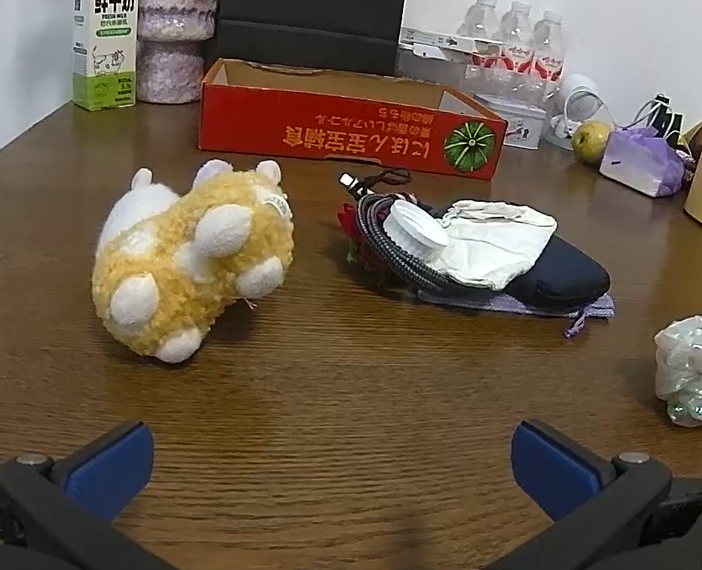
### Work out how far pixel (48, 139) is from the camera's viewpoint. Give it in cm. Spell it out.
Fifty-four centimetres

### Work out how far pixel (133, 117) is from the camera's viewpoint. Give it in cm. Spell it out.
Sixty-five centimetres

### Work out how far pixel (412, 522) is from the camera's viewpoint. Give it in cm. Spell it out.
Twenty centimetres

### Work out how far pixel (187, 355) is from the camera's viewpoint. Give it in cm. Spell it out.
Twenty-five centimetres

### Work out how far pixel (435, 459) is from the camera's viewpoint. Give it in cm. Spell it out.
Twenty-three centimetres

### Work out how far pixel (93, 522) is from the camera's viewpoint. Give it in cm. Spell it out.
Seven centimetres

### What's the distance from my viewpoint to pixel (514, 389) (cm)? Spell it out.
Twenty-eight centimetres

